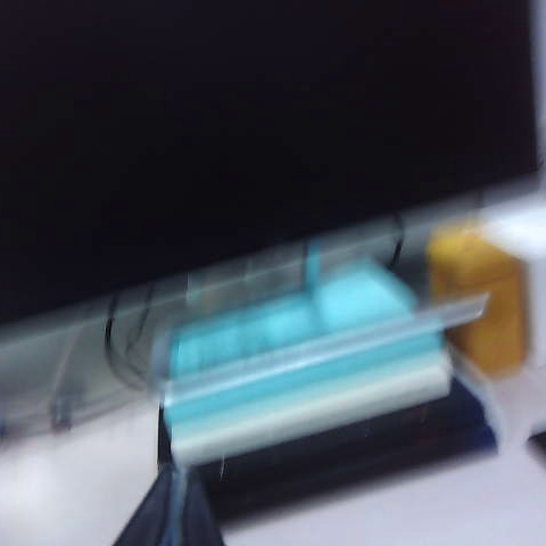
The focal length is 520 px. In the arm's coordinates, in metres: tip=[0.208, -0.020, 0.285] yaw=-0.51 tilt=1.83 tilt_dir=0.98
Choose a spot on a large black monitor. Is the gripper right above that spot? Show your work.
Large black monitor: pixel (197, 135)
Where the gripper would land: below the picture
Offset right in the picture ≈ -0.008 m
Offset up in the picture ≈ 0.376 m
Picture right, in the arm's axes = (cos(yaw), sin(yaw)) = (cos(-0.51), sin(-0.51)) = (0.873, -0.488)
Picture up, in the arm's axes = (-sin(yaw), cos(yaw)) = (0.488, 0.873)
Move = offset right × picture right + offset up × picture up = -0.008 × (0.873, -0.488) + 0.376 × (0.488, 0.873) = (0.177, 0.332) m
New position = tip + move = (0.208, -0.020) + (0.177, 0.332) = (0.385, 0.312) m
Distance to move = √(0.177² + 0.332²) = 0.376 m
Lined up (within 0.02 m)? 0.376 ≥ 0.02, so no
